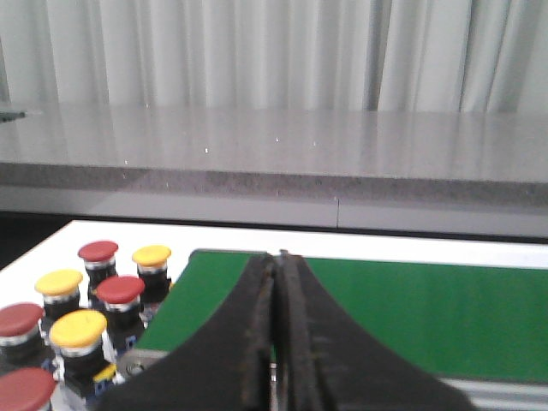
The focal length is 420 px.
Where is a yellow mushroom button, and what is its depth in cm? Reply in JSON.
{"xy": [151, 256], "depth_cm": 41.2}
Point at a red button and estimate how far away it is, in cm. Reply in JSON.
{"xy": [20, 318], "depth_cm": 31.6}
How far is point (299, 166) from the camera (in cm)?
62.6
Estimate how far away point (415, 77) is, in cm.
117.5
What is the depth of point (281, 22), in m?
1.132
